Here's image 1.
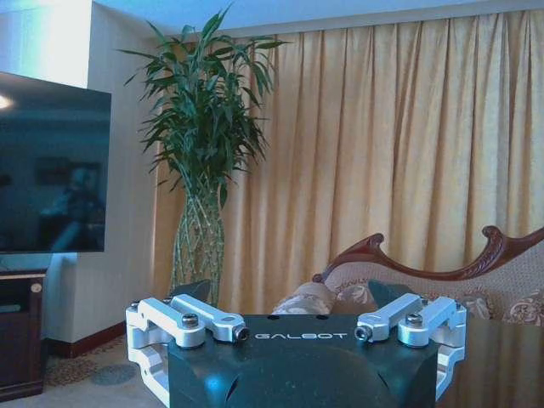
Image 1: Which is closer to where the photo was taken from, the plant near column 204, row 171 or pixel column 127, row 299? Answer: The plant near column 204, row 171 is closest.
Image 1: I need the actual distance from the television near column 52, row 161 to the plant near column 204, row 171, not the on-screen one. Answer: roughly 0.83 meters
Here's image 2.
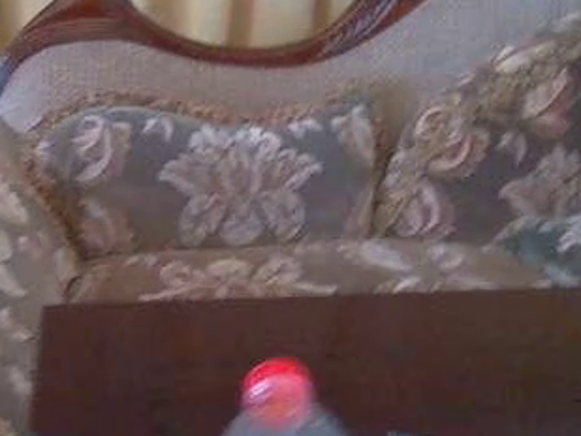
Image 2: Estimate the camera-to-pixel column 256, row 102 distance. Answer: Approximately 1.56 meters.
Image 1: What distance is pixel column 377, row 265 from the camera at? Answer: About 1.81 meters.
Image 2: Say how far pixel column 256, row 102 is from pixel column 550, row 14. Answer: It comes to 0.63 meters.
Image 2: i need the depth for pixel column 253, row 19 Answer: That's 2.17 meters.
